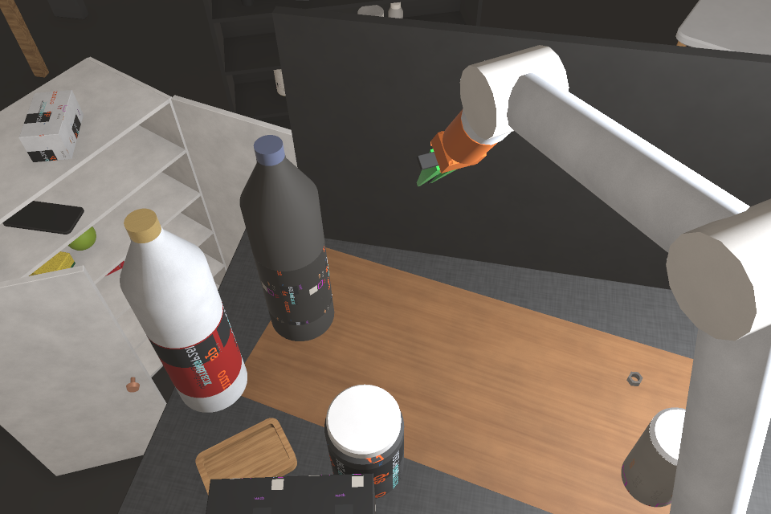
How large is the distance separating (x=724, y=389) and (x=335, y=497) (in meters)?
0.394

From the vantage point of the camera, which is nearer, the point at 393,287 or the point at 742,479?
the point at 742,479

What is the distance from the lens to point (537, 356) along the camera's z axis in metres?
0.875

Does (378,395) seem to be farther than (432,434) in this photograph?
No

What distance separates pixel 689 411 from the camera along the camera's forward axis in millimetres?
472

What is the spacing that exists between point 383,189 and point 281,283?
529 mm

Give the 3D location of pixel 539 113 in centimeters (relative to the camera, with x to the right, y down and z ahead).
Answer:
(12.6, -11.7, 54.2)

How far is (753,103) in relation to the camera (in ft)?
3.216

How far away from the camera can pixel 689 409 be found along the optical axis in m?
0.471

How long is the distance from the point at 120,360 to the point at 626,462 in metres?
1.034

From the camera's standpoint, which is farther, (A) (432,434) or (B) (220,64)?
(B) (220,64)

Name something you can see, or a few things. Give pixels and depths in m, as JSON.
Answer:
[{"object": "bottle", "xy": [181, 314], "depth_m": 0.671}, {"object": "nut", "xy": [632, 381], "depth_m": 0.840}]

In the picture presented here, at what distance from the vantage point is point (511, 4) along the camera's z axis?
9.949ft

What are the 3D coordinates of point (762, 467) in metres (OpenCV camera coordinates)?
(0.441, 0.247, 0.776)

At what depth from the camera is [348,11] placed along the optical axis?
2.005 metres

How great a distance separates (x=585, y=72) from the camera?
99.9 cm

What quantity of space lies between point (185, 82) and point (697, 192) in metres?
2.588

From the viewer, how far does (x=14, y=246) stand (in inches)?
54.47
